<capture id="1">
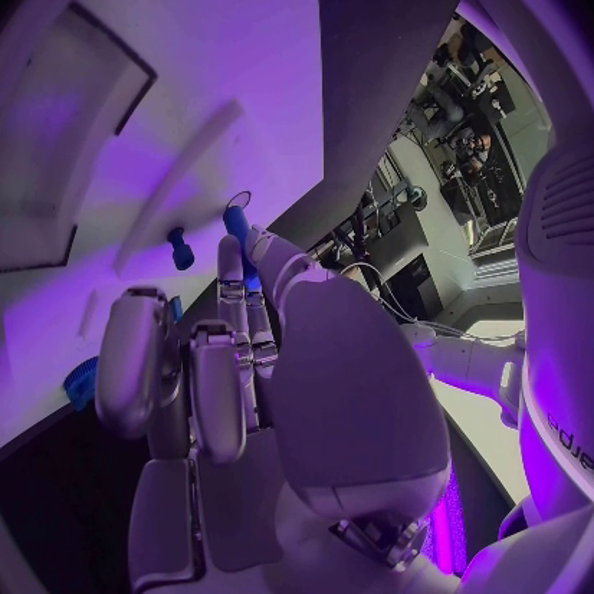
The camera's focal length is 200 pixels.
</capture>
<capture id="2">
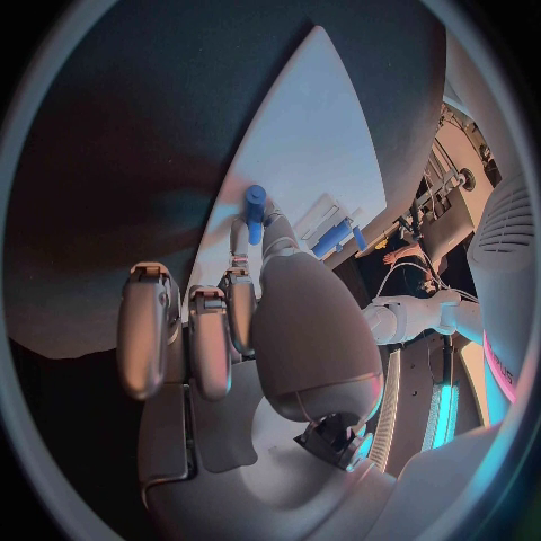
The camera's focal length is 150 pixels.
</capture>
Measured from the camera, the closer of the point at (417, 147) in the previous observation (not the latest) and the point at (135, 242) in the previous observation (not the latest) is the point at (135, 242) in the previous observation (not the latest).
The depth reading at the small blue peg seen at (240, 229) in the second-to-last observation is 5.3 inches.
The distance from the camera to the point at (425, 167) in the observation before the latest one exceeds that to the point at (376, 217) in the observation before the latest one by 43.2 inches.
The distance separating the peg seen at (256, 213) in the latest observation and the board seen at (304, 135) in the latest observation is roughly 2.2 inches.
